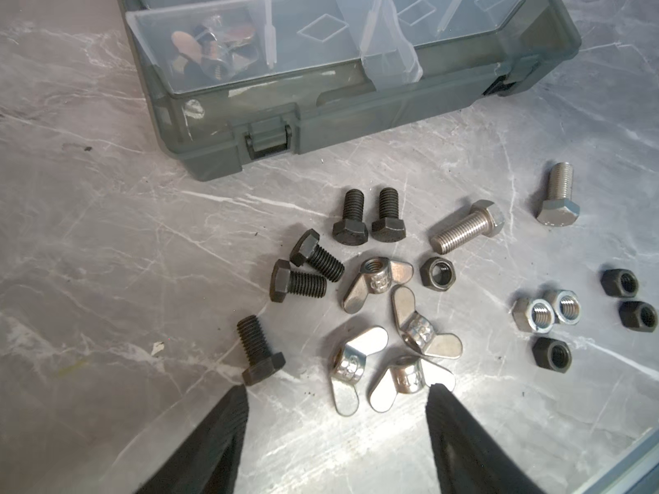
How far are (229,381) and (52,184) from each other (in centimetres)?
15.6

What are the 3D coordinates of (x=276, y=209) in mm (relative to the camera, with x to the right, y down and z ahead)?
(-36, -24, 193)

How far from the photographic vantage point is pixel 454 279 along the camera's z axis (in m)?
0.19

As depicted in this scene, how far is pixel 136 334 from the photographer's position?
0.551ft

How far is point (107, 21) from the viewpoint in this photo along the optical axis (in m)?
0.20

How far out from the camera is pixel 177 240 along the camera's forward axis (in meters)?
0.18

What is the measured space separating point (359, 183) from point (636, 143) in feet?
0.94

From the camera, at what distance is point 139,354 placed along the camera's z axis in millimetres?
166

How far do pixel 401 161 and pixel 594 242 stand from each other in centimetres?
18.2

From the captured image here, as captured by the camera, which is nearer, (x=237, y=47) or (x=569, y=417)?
(x=237, y=47)

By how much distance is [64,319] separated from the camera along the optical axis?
0.538 feet

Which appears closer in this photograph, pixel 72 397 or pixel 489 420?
pixel 72 397

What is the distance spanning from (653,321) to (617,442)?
3.62 inches

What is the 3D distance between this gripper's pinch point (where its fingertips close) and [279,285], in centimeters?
8.0

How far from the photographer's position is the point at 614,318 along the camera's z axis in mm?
220

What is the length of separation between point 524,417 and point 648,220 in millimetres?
211

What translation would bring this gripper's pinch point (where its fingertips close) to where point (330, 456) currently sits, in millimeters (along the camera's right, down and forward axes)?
(-1, 71, 78)

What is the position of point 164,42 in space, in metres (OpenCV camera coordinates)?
(-0.090, -0.105, 0.153)

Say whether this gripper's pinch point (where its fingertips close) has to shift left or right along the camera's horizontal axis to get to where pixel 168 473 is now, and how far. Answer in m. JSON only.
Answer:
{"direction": "left", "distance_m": 0.037}

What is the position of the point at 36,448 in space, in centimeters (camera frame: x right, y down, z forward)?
(-15.4, 9.9, 15.2)

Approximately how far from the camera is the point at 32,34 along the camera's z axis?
0.19 m

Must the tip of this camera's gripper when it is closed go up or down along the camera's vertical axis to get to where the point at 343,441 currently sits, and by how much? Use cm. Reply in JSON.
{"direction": "down", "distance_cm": 6.5}

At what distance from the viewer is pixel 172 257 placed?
17.8 centimetres

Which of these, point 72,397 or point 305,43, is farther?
point 305,43

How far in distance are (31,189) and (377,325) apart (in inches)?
9.01
